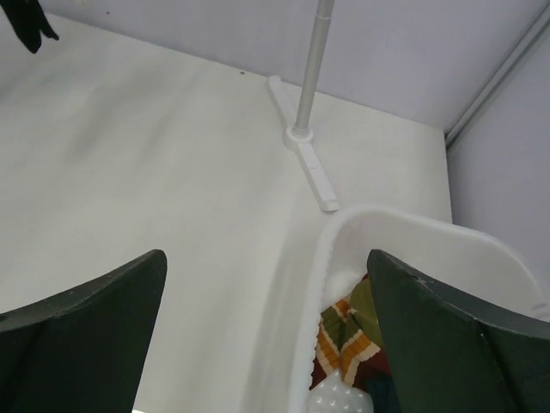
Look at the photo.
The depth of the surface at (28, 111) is 61.6 cm.
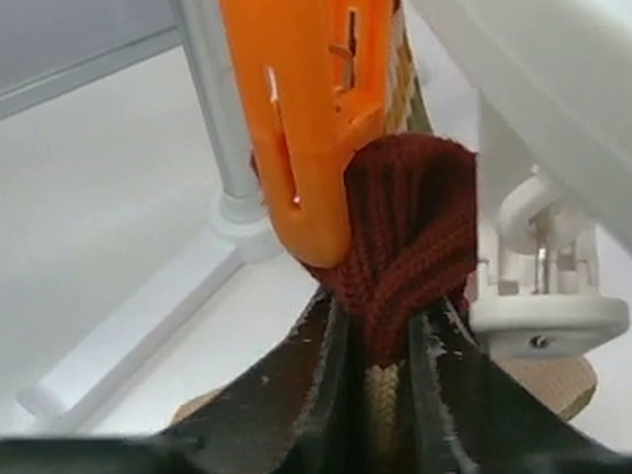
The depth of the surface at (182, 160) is 58.2 cm.
